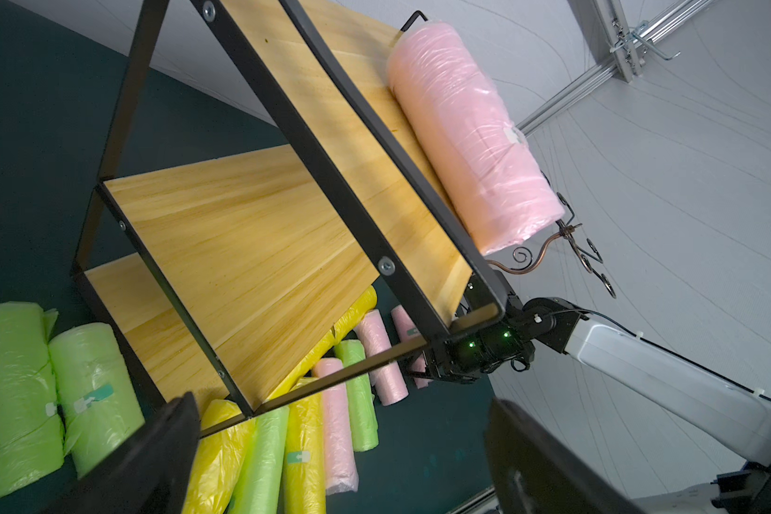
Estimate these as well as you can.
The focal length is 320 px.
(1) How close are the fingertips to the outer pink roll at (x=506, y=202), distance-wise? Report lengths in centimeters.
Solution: 12.7 centimeters from the fingertips.
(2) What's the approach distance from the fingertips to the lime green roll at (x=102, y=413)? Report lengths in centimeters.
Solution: 11.5 centimeters from the fingertips.
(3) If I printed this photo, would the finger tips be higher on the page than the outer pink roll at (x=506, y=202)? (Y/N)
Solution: N.
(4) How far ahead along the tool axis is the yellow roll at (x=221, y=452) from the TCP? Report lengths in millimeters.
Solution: 125 millimeters.
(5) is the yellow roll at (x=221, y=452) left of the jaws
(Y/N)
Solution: Y
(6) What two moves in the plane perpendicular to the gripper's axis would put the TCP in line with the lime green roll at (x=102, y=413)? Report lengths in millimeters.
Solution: Go 206 millimeters left and 159 millimeters down.
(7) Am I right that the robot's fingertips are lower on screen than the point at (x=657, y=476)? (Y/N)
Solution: N.
